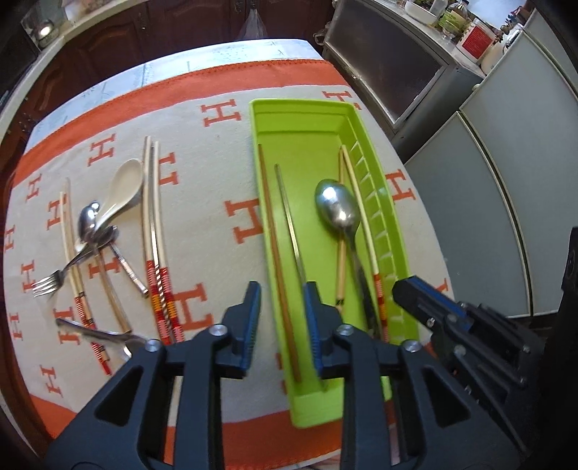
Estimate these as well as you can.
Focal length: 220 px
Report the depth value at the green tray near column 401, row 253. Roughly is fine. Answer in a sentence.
The distance between the lens and the green tray near column 401, row 253 is 171 mm.
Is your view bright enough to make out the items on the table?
Yes, the scene is well lit and the items on the table are easy to make out.
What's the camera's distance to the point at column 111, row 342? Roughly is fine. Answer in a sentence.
The camera is separated from the point at column 111, row 342 by 149 mm.
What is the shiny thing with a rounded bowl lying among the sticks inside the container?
It's a metal spoon with a dark-looking handle.
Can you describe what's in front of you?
I'm looking down at a table with a patterned cloth that has orange bands, in what looks like a kitchen. Chopsticks, spoons and a fork are spread on the left, and a long green container on the right holds more chopsticks and a spoon. My black gripper reaches in from the bottom right.
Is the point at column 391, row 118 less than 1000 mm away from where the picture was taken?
Yes.
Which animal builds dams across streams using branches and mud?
The beaver.
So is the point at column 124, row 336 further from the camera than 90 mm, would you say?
Yes.
